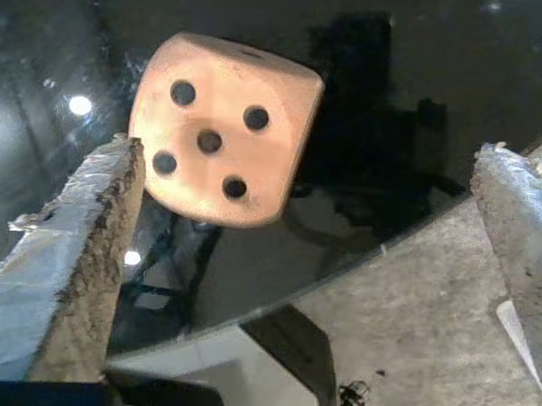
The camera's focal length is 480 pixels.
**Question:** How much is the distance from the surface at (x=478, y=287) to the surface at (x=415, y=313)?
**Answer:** 0.085 meters

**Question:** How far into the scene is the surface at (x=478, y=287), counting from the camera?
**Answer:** 0.613 meters

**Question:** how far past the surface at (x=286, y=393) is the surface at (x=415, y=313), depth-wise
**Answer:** 0.204 meters

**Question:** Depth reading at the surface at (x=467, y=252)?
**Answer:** 0.604 meters

